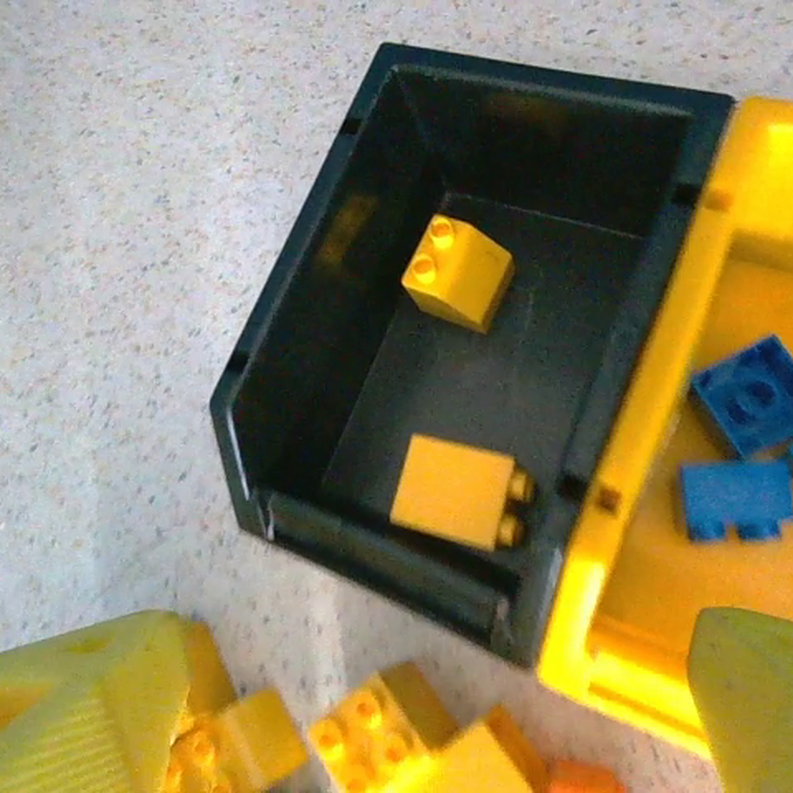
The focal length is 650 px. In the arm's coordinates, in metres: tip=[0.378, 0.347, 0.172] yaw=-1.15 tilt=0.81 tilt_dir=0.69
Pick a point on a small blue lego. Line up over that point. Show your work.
Small blue lego: pixel (742, 494)
Where the gripper would land: (527, 626)
Error right in the picture ≈ 0.065 m
Error up in the picture ≈ 0.039 m
Picture right, in the arm's axes = (cos(yaw), sin(yaw)) = (cos(-1.15), sin(-1.15)) = (0.408, -0.913)
Picture up, in the arm's axes = (-sin(yaw), cos(yaw)) = (0.913, 0.408)
Move = error right × picture right + error up × picture up = 0.065 × (0.408, -0.913) + 0.039 × (0.913, 0.408) = (0.062, -0.043) m
Goal = tip + move = (0.378, 0.347) + (0.062, -0.043) = (0.440, 0.304) m
Length of the move = √(0.062² + (-0.043)²) = 0.075 m
Lined up to begin with (within 0.02 m)? 0.075 ≥ 0.02, so no
